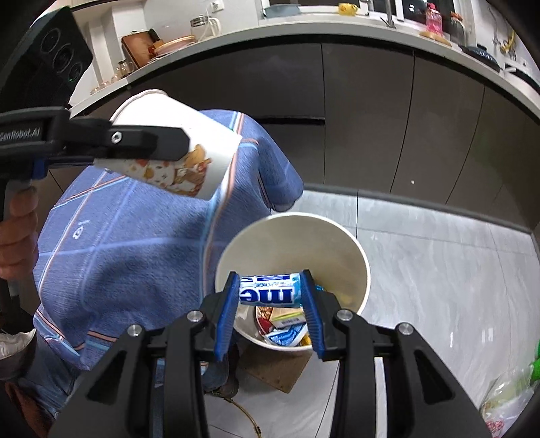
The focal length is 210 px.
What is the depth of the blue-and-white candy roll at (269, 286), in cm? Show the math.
Real span ≈ 1.9 cm
Endpoints: (269, 275), (270, 306)
Apparent span = √((270 - 269)² + (306 - 275)²) = 31 px
Distance from the camera = focal length × real span / apparent span = 210 × 1.9 / 31 = 12.9 cm
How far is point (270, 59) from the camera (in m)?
0.59
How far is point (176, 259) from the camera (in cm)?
18.2
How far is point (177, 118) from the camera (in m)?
0.10
